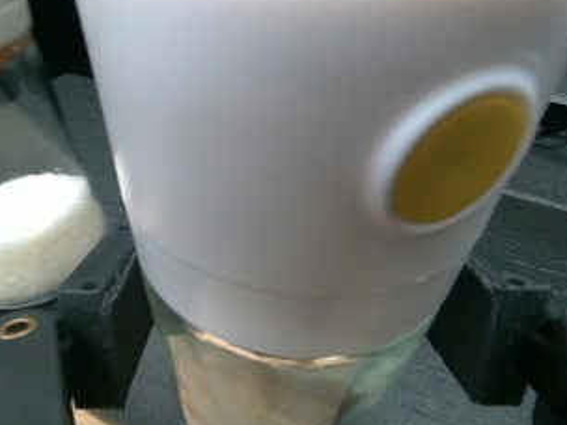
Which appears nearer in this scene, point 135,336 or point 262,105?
point 262,105

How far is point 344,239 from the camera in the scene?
0.049 metres

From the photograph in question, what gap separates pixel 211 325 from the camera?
61 millimetres

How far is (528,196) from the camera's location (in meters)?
1.663

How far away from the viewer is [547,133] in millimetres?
1998

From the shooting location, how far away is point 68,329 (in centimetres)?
6.5

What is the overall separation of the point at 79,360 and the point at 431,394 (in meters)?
0.203

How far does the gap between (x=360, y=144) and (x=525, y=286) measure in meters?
0.052

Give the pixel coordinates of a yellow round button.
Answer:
(461, 157)

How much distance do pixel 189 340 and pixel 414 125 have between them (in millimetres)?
49

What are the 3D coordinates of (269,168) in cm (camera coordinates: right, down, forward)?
(-0.2, -0.4, 4.2)

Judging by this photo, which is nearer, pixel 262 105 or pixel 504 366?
pixel 262 105

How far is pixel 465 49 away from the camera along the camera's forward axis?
1.45 inches

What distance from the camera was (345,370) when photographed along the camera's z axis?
68 millimetres

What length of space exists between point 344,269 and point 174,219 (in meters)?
0.022

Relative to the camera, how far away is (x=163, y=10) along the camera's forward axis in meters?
0.036

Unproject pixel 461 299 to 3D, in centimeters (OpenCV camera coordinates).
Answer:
(3.4, 1.7, 8.2)
